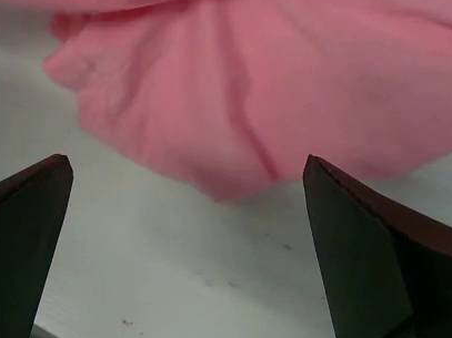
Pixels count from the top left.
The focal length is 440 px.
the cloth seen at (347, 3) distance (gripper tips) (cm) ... 10.9
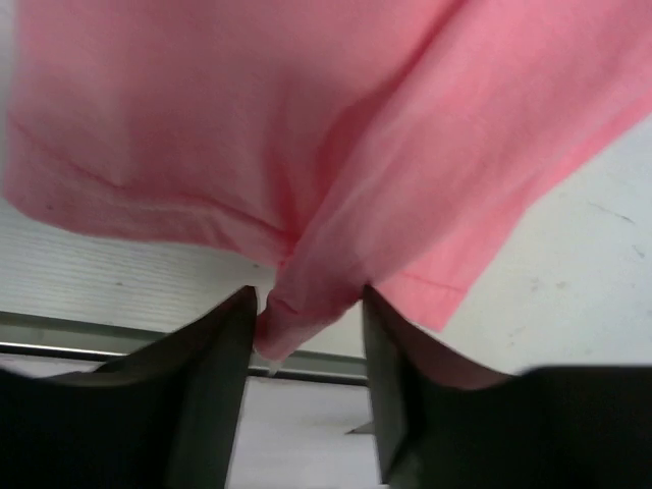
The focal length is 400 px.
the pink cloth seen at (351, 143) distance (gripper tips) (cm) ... 5.8
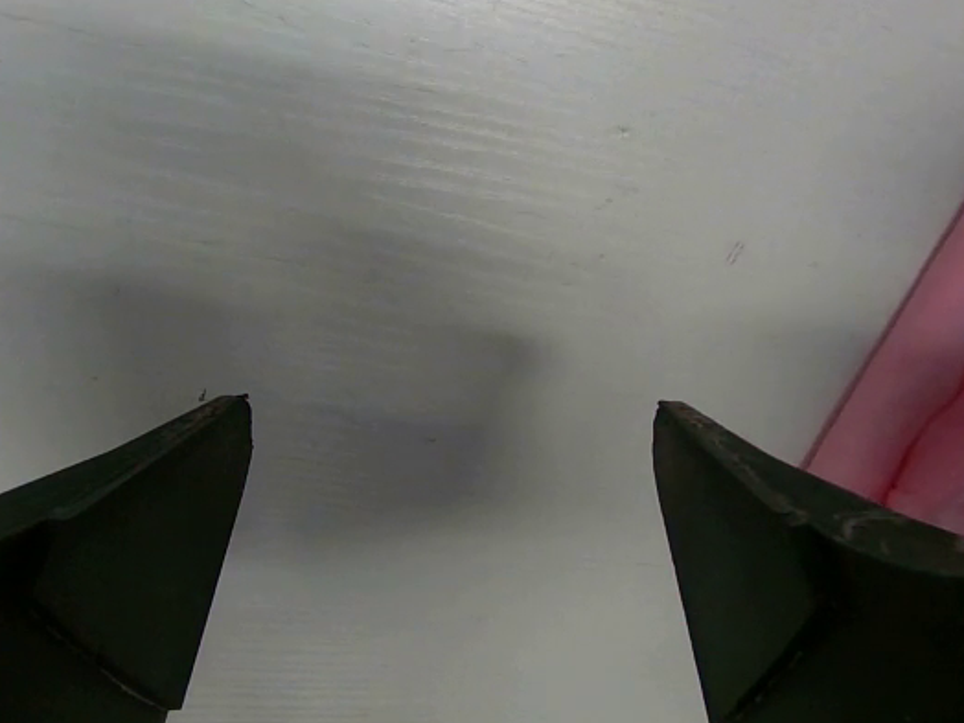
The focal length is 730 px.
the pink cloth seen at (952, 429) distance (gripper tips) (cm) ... 17.7
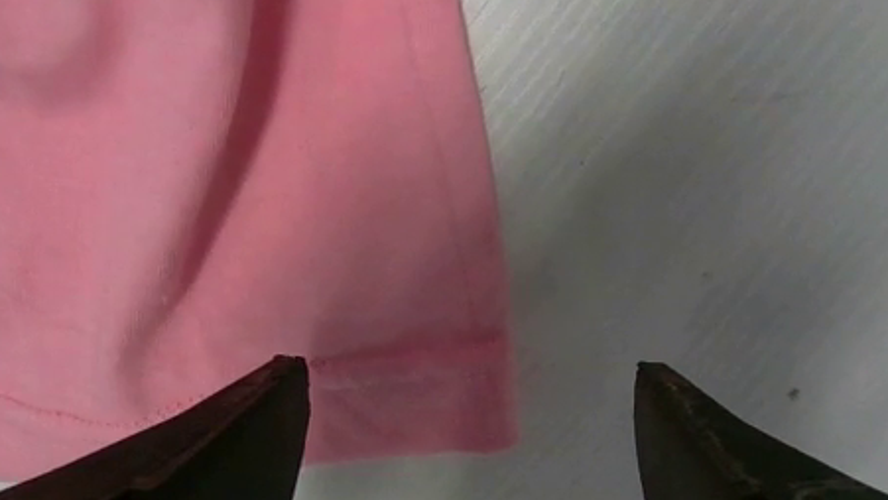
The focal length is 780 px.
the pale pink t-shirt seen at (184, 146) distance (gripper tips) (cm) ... 6.9
